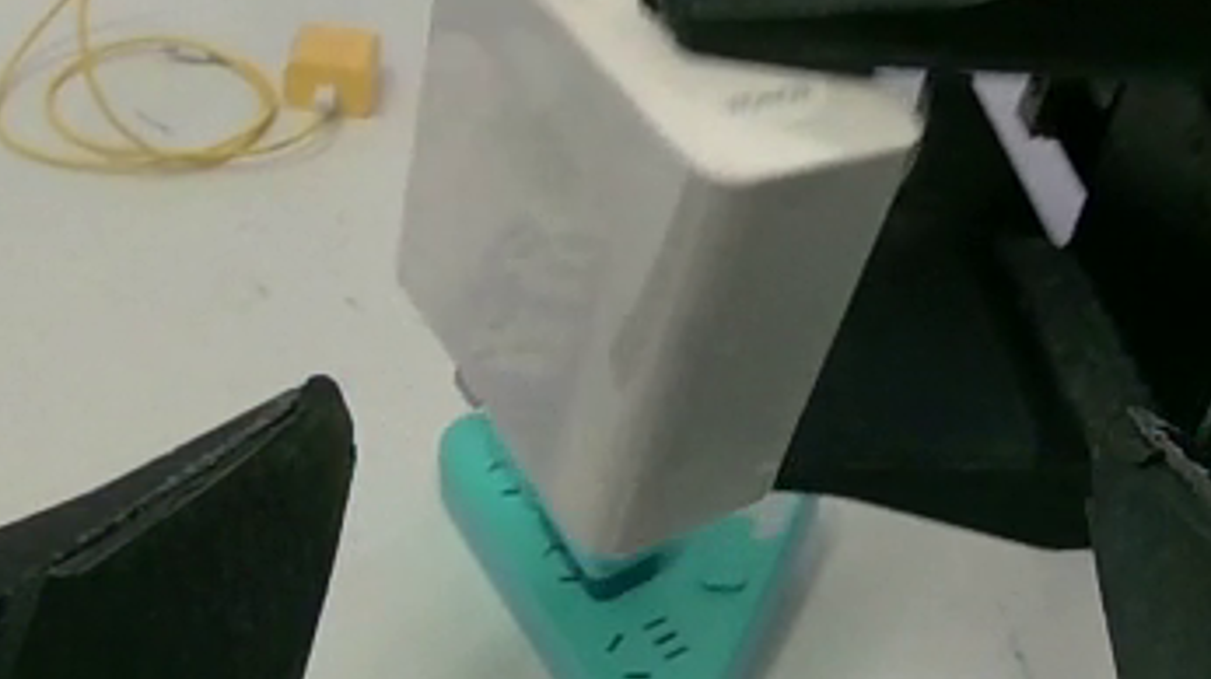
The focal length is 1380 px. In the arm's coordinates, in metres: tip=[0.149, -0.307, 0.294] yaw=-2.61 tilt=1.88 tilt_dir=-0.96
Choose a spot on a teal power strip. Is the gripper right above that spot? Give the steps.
Teal power strip: pixel (656, 659)
Spot straight below the gripper: (717, 430)
Offset right in the image ≈ 0.026 m, after correcting for the viewing angle (in raw pixels, the point is left of the landing spot)
Offset up in the image ≈ 0.178 m, after correcting for the viewing angle (in raw pixels, the point is below the landing spot)
Image right, in the arm's axes = (cos(yaw), sin(yaw)) = (cos(-2.61), sin(-2.61)) = (-0.862, -0.507)
Image up, in the arm's axes = (-sin(yaw), cos(yaw)) = (0.507, -0.862)
Move = offset right × image right + offset up × image up = 0.026 × (-0.862, -0.507) + 0.178 × (0.507, -0.862) = (0.068, -0.167) m
Goal = tip + move = (0.149, -0.307) + (0.068, -0.167) = (0.217, -0.474) m
Length of the move = √(0.068² + (-0.167)²) = 0.180 m
Lined up (within 0.02 m)? 0.180 ≥ 0.02, so no
